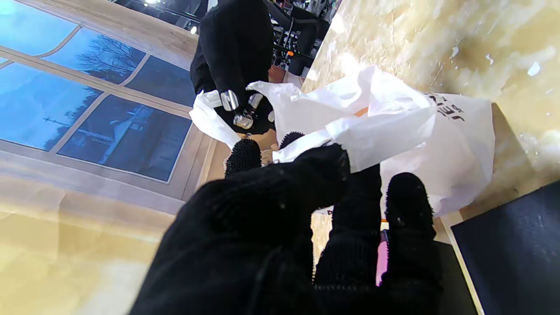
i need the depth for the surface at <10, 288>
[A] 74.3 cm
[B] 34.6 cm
B

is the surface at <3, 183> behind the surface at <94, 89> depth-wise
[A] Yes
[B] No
B

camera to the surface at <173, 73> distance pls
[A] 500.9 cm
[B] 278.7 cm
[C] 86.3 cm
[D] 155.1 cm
C

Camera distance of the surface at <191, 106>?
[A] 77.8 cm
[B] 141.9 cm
A

